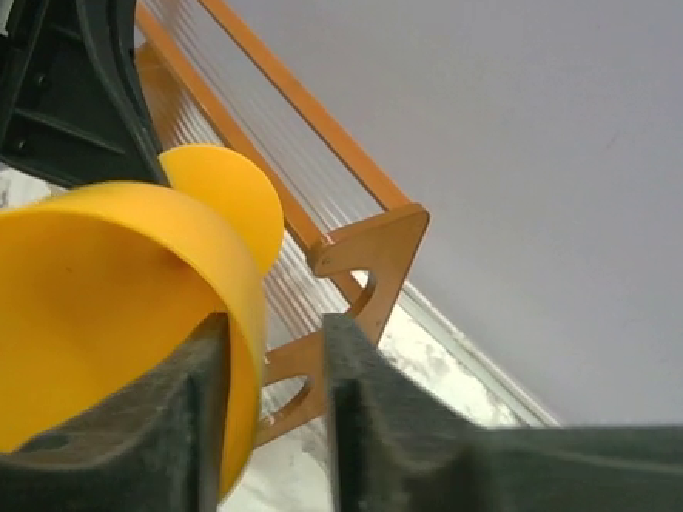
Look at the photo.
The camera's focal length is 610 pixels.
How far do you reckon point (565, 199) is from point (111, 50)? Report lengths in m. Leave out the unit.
0.476

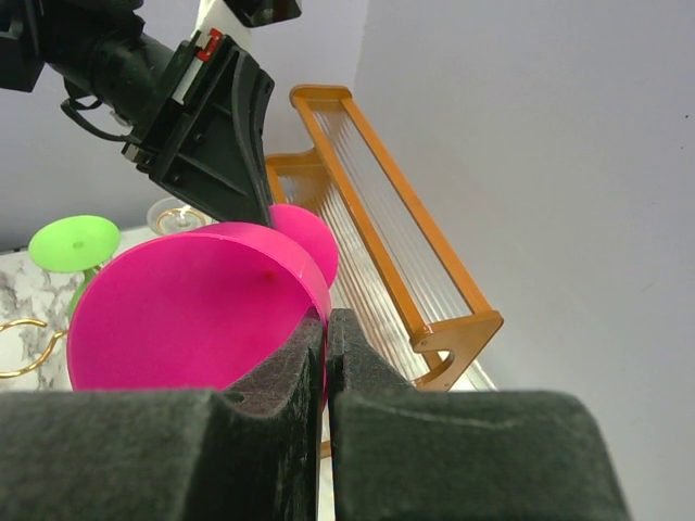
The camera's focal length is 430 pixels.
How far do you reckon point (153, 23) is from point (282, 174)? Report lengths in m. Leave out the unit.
0.307

